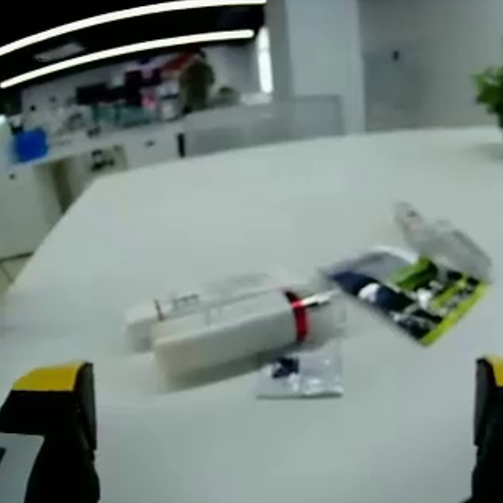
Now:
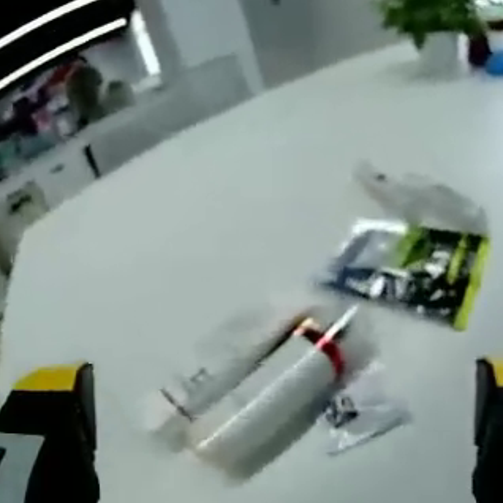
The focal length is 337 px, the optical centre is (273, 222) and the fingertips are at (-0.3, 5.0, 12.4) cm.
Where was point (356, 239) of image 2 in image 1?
[369, 255]
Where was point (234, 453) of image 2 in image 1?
[183, 362]
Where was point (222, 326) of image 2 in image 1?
[223, 278]
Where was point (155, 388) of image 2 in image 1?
[151, 298]
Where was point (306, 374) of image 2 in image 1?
[272, 323]
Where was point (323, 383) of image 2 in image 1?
[283, 339]
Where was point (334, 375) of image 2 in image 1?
[294, 338]
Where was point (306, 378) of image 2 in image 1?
[271, 326]
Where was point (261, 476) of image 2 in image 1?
[194, 392]
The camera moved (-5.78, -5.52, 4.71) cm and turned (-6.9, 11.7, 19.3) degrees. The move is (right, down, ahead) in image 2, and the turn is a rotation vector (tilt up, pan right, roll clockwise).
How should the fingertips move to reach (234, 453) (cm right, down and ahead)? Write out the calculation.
Same point in image 1: (183, 362)
Lens distortion: too large to triangulate
Depth ≈ 19.4 cm
Right of the camera ≈ -2.7 cm
Down from the camera ≈ 16.2 cm
Offset = (right, down, depth) - fingertips = (-2.7, 16.2, 19.4) - (-0.3, 5.0, 12.4) = (-2.4, 11.2, 7.0) cm
Between the fingers? no
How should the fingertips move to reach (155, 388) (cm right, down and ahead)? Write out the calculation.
Same point in image 1: (151, 298)
Lens distortion: too large to triangulate
Depth ≈ 28.0 cm
Right of the camera ≈ -11.3 cm
Down from the camera ≈ 15.9 cm
Offset = (right, down, depth) - fingertips = (-11.3, 15.9, 28.0) - (-0.3, 5.0, 12.4) = (-11.0, 10.9, 15.6) cm
Between the fingers? no
